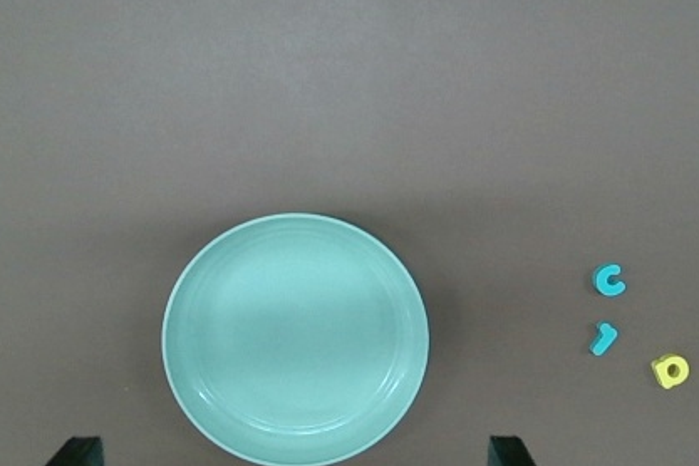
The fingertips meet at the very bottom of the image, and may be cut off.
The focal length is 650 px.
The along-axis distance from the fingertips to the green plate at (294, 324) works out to 0.334 meters.
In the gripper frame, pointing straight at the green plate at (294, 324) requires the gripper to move down.
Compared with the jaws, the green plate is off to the left.
